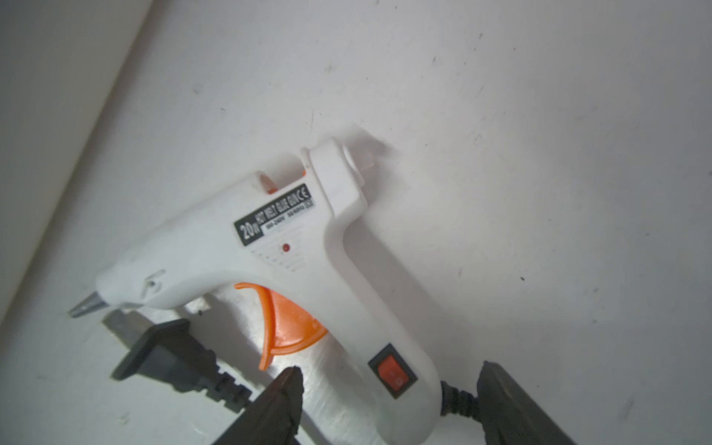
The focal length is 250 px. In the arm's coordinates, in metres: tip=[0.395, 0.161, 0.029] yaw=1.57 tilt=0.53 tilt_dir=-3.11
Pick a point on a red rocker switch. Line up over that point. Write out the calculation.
Red rocker switch: pixel (394, 371)
Going straight down, the gripper lands at: (375, 372)
Gap right in the image ≈ 0.006 m
Gap up in the image ≈ 0.002 m
Image right, in the arm's axes = (cos(yaw), sin(yaw)) = (cos(1.57), sin(1.57)) = (0.001, 1.000)
Image up, in the arm's axes = (-sin(yaw), cos(yaw)) = (-1.000, 0.001)
Move = gap right × image right + gap up × image up = 0.006 × (0.001, 1.000) + 0.002 × (-1.000, 0.001) = (-0.002, 0.006) m
Target = tip + move = (0.395, 0.161) + (-0.002, 0.006) = (0.393, 0.167) m
Distance to move = √((-0.002)² + 0.006²) = 0.006 m
Lined up to begin with (within 0.02 m)? 0.006 < 0.02, so yes
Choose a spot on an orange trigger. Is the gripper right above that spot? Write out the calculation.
Orange trigger: pixel (288, 323)
Going straight down, the gripper lands at: (375, 372)
Gap right in the image ≈ -0.038 m
Gap up in the image ≈ 0.012 m
Image right, in the arm's axes = (cos(yaw), sin(yaw)) = (cos(1.57), sin(1.57)) = (0.001, 1.000)
Image up, in the arm's axes = (-sin(yaw), cos(yaw)) = (-1.000, 0.001)
Move = gap right × image right + gap up × image up = -0.038 × (0.001, 1.000) + 0.012 × (-1.000, 0.001) = (-0.012, -0.038) m
Target = tip + move = (0.395, 0.161) + (-0.012, -0.038) = (0.383, 0.123) m
Distance to move = √((-0.012)² + (-0.038)²) = 0.040 m
Lined up (within 0.02 m)? 0.040 ≥ 0.02, so no
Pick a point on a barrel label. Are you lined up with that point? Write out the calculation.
Barrel label: pixel (273, 216)
Going straight down, the gripper lands at: (375, 372)
Gap right in the image ≈ -0.037 m
Gap up in the image ≈ 0.054 m
Image right, in the arm's axes = (cos(yaw), sin(yaw)) = (cos(1.57), sin(1.57)) = (0.001, 1.000)
Image up, in the arm's axes = (-sin(yaw), cos(yaw)) = (-1.000, 0.001)
Move = gap right × image right + gap up × image up = -0.037 × (0.001, 1.000) + 0.054 × (-1.000, 0.001) = (-0.054, -0.037) m
Target = tip + move = (0.395, 0.161) + (-0.054, -0.037) = (0.341, 0.124) m
Distance to move = √((-0.054)² + (-0.037)²) = 0.065 m
Lined up (within 0.02 m)? 0.065 ≥ 0.02, so no
